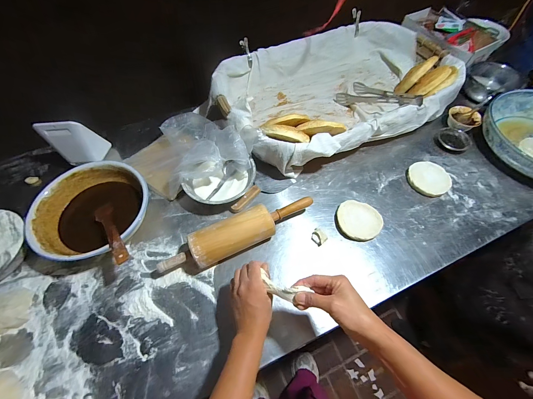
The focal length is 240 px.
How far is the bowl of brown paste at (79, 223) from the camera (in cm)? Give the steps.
Edge pixels: (28, 210), (146, 210)
Actual size ~ 29.0 cm
Size in pixels = 146 - 28 = 118 px
Distance from the camera = focal length * actual size / size in pixels = 240 * 29.0 / 118 = 59.0 cm
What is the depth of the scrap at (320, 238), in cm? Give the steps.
Edge pixels: (314, 229), (326, 241)
Actual size ~ 4.1 cm
Size in pixels = sqrt((326 - 314)**2 + (241 - 229)**2) = 17 px
Distance from the camera = focal length * actual size / size in pixels = 240 * 4.1 / 17 = 57.9 cm
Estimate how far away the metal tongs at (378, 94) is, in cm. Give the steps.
Edge pixels: (335, 96), (422, 95)
Actual size ~ 28.0 cm
Size in pixels = sqrt((422 - 335)**2 + (96 - 95)**2) = 87 px
Distance from the camera = focal length * actual size / size in pixels = 240 * 28.0 / 87 = 77.2 cm
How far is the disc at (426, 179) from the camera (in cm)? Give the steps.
Edge pixels: (406, 179), (451, 179)
Actual size ~ 12.6 cm
Size in pixels = 451 - 406 = 45 px
Distance from the camera = focal length * actual size / size in pixels = 240 * 12.6 / 45 = 67.2 cm
